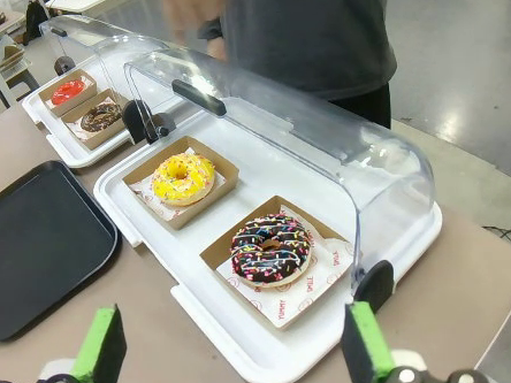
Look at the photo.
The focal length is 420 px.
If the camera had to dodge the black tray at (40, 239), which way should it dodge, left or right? Right.
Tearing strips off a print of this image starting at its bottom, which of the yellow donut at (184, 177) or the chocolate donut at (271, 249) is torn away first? The chocolate donut.
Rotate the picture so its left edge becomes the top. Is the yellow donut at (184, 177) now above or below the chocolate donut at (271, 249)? Above.
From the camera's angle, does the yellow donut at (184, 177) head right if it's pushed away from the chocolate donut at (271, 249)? No.
